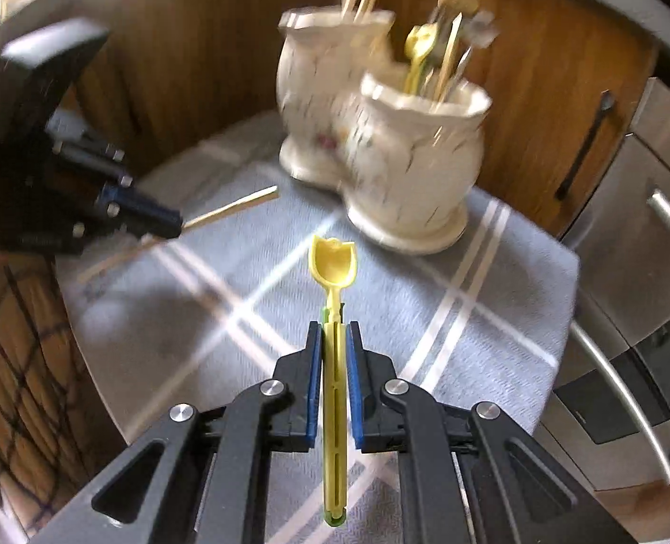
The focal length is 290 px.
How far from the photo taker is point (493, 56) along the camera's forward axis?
0.802ft

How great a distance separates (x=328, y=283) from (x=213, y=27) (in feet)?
1.38

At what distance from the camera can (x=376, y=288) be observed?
0.680 ft

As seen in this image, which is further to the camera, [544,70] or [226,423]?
[544,70]

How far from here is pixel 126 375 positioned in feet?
0.52

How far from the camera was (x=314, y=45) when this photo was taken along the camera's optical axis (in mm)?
150

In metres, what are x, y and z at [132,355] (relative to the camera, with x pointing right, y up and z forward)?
(-0.145, -0.061, 0.167)

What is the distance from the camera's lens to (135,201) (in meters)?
0.15

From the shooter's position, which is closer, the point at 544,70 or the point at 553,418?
the point at 544,70

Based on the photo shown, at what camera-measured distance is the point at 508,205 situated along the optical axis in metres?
0.36

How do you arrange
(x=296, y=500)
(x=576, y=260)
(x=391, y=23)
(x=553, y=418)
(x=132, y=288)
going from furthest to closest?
(x=553, y=418), (x=576, y=260), (x=132, y=288), (x=391, y=23), (x=296, y=500)

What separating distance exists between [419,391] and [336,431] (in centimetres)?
4.1

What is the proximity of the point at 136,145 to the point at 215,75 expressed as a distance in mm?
162

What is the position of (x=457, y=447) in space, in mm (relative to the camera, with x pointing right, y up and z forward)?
(33, -48, 64)

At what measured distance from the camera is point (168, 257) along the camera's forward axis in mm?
216

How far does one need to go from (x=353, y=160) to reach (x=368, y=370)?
13.8cm

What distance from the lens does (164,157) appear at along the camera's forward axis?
0.39 meters
